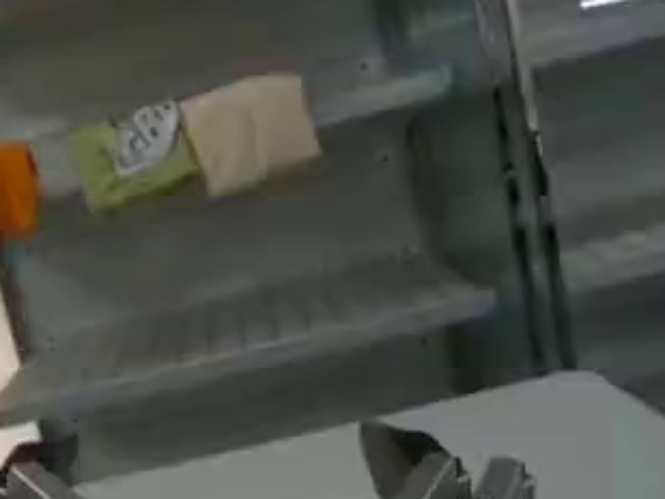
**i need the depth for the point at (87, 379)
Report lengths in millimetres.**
1191 millimetres.

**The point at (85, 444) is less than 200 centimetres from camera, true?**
Yes.

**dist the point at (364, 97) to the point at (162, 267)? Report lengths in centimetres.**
60.7 centimetres.

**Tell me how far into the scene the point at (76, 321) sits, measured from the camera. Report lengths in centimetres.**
150.6 centimetres.

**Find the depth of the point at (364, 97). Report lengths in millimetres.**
1172 millimetres.

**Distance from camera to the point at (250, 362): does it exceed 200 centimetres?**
No.

